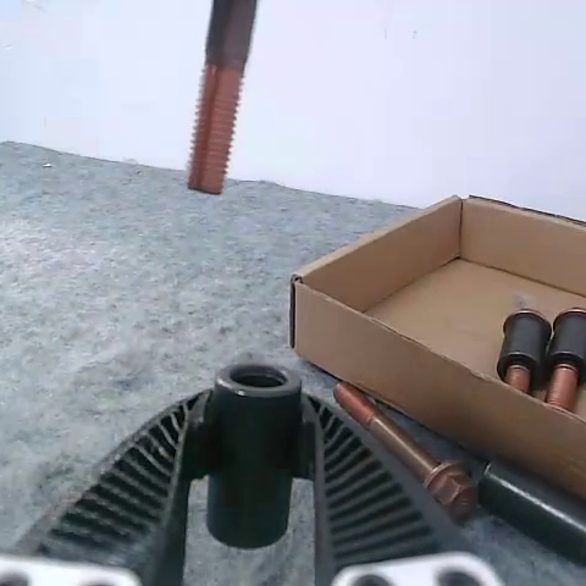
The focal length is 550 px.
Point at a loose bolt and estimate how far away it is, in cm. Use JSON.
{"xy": [404, 446], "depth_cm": 20.0}
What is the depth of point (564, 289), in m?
0.304
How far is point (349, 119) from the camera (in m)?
0.431
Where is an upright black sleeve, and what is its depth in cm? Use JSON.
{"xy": [250, 458], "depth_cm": 11.3}
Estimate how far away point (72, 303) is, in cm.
31.5
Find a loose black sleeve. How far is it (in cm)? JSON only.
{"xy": [538, 514], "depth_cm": 17.5}
